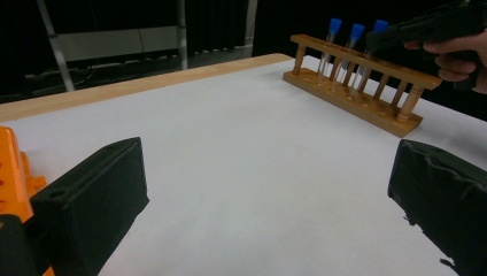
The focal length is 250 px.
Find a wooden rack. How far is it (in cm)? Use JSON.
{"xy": [394, 117], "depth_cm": 37.9}
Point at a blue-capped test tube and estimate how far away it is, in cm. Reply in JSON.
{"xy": [335, 22], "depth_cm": 38.7}
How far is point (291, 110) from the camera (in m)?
0.398
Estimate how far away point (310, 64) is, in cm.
58.7
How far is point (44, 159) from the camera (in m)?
0.262
